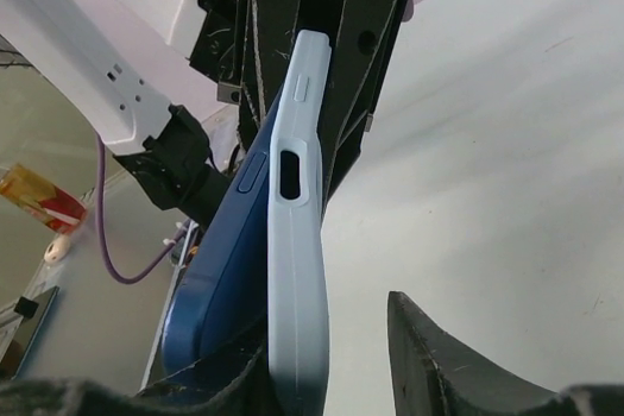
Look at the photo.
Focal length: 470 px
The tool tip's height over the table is 6.5 inches.
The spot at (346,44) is 7.7 inches above the table.
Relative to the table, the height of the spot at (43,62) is 9.5 inches.
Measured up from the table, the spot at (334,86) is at 7.5 inches.
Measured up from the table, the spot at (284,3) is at 8.6 inches.
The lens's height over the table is 10.6 inches.
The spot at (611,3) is 0.0 inches above the table.
